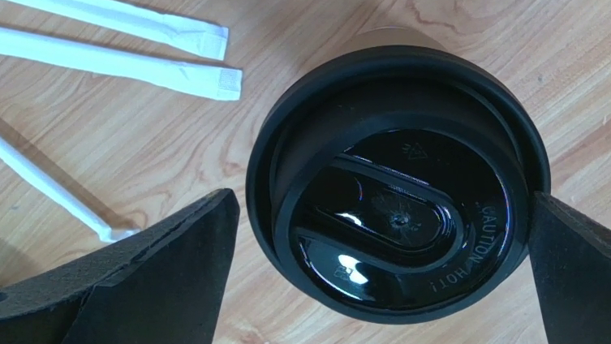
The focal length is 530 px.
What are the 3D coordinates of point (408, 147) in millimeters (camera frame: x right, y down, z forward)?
(27, -6, 133)

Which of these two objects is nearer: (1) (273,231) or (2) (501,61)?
(1) (273,231)

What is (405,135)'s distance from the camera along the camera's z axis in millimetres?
132

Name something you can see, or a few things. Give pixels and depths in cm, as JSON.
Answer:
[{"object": "takeout coffee", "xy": [393, 196], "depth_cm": 13.9}]

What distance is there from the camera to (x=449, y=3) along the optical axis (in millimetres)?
211

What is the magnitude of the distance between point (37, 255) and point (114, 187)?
0.063 metres

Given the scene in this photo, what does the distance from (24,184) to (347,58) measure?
0.208 metres

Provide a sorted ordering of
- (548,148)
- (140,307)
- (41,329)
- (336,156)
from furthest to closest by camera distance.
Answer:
1. (548,148)
2. (336,156)
3. (140,307)
4. (41,329)

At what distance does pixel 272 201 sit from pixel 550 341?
7.9 cm

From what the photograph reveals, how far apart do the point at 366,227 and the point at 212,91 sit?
123mm

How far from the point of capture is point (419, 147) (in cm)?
13.3

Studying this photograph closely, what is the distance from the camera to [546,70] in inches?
8.61

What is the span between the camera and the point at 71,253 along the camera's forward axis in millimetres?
297

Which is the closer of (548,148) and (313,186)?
(313,186)

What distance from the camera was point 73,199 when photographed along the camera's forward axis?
0.277m

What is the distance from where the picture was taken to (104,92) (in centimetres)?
24.9

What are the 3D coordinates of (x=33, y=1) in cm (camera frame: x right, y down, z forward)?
(-11.1, -7.1, 23.1)

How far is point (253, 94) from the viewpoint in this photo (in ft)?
0.791
